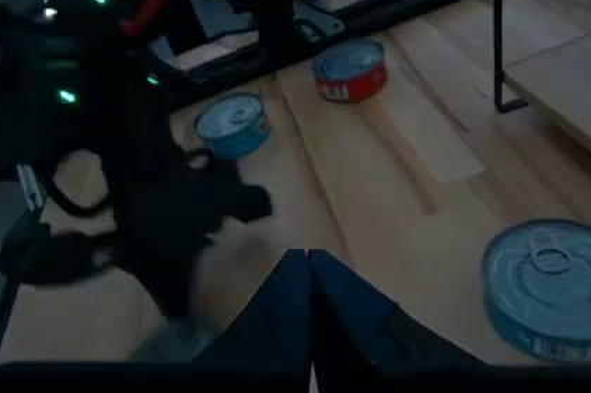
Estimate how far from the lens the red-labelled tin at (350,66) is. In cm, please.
52.4 centimetres.
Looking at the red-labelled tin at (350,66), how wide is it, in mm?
81 millimetres.
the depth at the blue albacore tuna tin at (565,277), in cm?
27.0 centimetres.
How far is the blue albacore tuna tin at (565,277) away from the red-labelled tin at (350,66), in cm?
33.0 centimetres.
